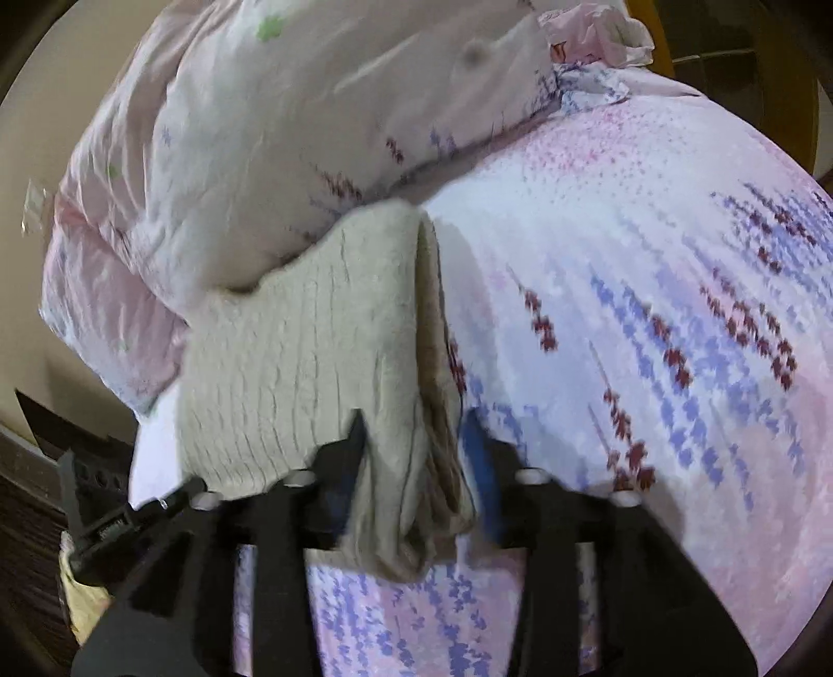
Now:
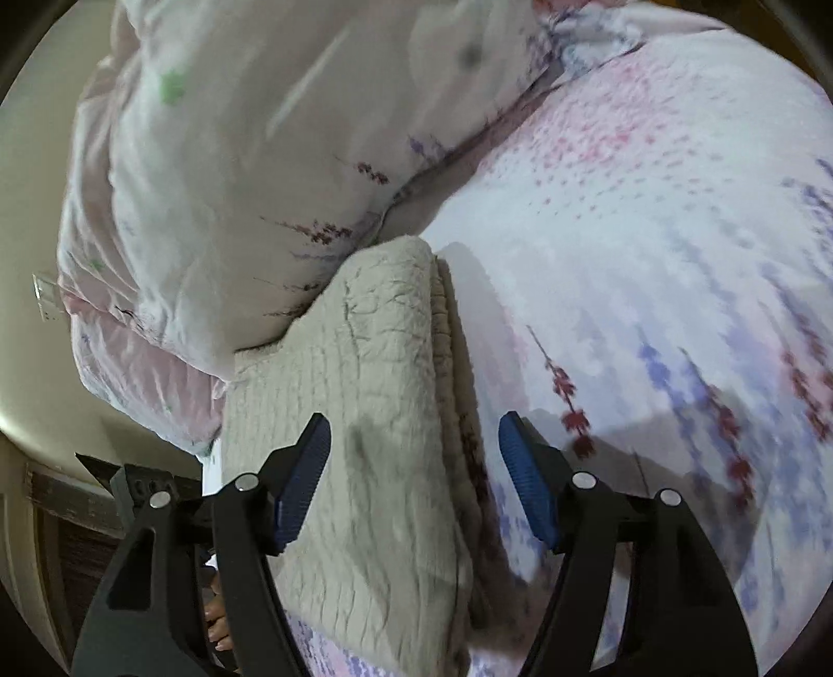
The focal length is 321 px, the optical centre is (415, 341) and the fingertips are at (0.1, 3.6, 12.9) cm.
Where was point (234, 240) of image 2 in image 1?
[267, 168]
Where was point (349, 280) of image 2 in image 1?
[346, 237]
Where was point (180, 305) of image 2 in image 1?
[184, 227]
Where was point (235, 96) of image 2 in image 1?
[323, 52]
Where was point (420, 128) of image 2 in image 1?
[444, 121]
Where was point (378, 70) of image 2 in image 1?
[429, 70]
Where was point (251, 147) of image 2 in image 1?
[319, 95]
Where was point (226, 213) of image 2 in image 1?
[273, 142]
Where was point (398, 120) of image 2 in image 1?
[431, 110]
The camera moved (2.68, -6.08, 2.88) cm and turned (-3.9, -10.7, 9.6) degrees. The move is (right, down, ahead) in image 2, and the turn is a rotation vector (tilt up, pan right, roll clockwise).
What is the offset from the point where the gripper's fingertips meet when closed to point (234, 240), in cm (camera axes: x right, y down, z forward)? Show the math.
Same point in image 1: (267, 168)
Lens distortion: too large to triangulate
Estimated depth: about 18.9 cm
Right of the camera: about -12.6 cm
Down from the camera: about -7.0 cm
Offset = (right, down, depth) - fingertips = (-12.6, -7.0, 18.9) - (0.1, 3.6, 12.9) = (-12.7, -10.6, 6.0) cm
Between the fingers? no
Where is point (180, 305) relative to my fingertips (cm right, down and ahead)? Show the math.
Same point in image 1: (184, 227)
Lens distortion: too large to triangulate
Estimated depth: about 23.9 cm
Right of the camera: about -21.9 cm
Down from the camera: about -3.3 cm
Offset = (right, down, depth) - fingertips = (-21.9, -3.3, 23.9) - (0.1, 3.6, 12.9) = (-22.0, -6.9, 11.0) cm
Between the fingers? no
